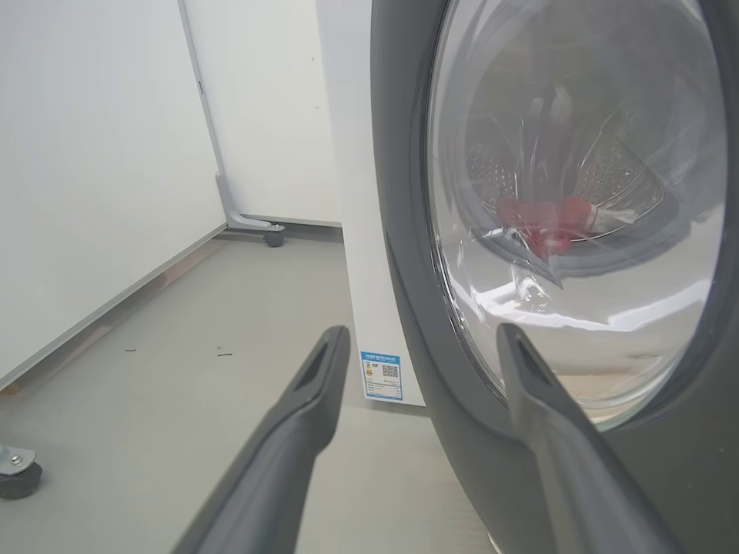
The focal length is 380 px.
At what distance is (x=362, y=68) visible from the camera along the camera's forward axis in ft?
1.191

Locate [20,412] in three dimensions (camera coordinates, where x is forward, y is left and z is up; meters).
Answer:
(0.714, 0.614, -0.239)

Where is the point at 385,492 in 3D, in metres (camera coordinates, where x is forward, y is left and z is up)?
(0.514, -0.021, -0.290)

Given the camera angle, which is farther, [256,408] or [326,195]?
[326,195]

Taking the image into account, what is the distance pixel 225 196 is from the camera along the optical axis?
1195 mm

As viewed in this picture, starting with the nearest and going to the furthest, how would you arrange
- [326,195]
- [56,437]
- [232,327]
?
[56,437] → [232,327] → [326,195]

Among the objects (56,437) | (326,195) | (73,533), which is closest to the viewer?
(73,533)

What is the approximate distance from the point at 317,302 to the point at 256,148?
1.617ft

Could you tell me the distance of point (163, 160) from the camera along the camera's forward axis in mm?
979

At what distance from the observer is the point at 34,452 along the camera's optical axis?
2.060 feet

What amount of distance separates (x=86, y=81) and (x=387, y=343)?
2.585ft

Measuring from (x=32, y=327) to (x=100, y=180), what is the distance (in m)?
0.317

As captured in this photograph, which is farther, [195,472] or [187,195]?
[187,195]

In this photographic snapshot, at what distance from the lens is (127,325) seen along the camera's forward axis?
90.8cm

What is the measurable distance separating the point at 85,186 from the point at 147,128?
203 mm

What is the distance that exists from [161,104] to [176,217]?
0.916 feet

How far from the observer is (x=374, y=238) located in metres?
0.461

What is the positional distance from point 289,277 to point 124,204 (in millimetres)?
398

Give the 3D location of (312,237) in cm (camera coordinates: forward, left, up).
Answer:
(122.3, 17.6, 12.3)

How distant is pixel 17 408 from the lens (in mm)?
722

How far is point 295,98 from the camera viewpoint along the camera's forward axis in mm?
980

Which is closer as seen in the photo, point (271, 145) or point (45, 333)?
point (45, 333)

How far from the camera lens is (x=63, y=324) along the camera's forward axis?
0.824 metres
